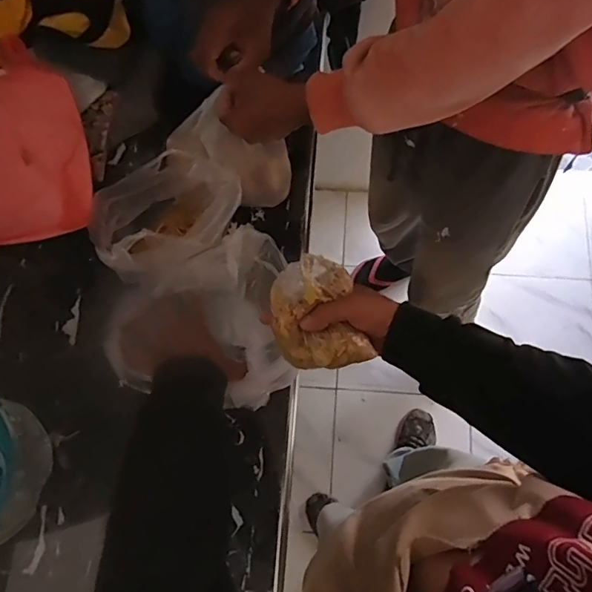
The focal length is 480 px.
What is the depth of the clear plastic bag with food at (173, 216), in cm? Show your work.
Edge pixels: (97, 256), (233, 175)
True size ≈ 22.4 cm
Size in pixels = sqrt((233 - 97)^2 + (256 - 175)^2) = 158 px
Depth = focal length * true size / size in pixels = 480 * 22.4 / 158 = 68.1 cm
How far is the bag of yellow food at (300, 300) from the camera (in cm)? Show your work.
Edge pixels: (302, 256), (341, 368)
True size ≈ 12.3 cm
Size in pixels = sqrt((341 - 302)^2 + (368 - 256)^2) = 119 px
Depth = focal length * true size / size in pixels = 480 * 12.3 / 119 = 49.6 cm
